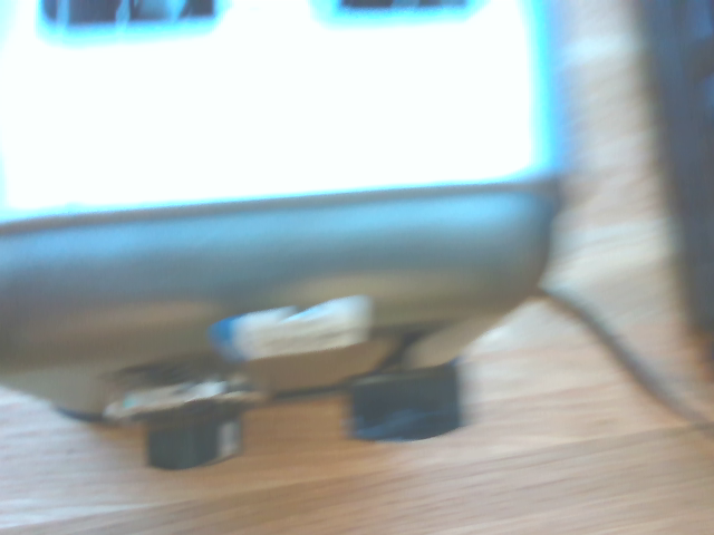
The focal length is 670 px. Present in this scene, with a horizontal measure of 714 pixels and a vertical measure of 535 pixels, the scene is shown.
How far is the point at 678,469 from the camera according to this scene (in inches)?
12.59

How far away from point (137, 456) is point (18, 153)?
193mm

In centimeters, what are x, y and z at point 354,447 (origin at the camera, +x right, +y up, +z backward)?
(-0.2, -8.4, -30.6)

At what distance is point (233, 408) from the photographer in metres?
0.240

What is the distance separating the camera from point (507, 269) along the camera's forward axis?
0.154 m

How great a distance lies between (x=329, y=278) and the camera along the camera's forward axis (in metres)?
0.147

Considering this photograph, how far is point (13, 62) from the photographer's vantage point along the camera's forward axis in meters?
0.140

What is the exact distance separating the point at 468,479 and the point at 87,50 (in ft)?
0.798

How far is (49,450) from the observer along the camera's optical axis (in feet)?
0.960

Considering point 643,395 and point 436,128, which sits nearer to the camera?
point 436,128

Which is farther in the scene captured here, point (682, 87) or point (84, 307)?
point (682, 87)

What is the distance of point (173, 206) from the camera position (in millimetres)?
138

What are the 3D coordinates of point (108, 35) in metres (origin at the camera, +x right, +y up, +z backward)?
(-0.052, 0.047, -0.143)

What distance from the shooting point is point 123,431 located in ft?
0.975

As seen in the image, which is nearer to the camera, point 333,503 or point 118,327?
point 118,327

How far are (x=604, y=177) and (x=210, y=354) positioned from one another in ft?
0.844

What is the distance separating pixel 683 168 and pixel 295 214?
27.3cm

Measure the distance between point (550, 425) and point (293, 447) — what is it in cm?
12.0

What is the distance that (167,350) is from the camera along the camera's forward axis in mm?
154

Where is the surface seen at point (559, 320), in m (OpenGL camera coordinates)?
(0.098, -0.029, -0.332)

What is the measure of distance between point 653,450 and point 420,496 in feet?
0.372
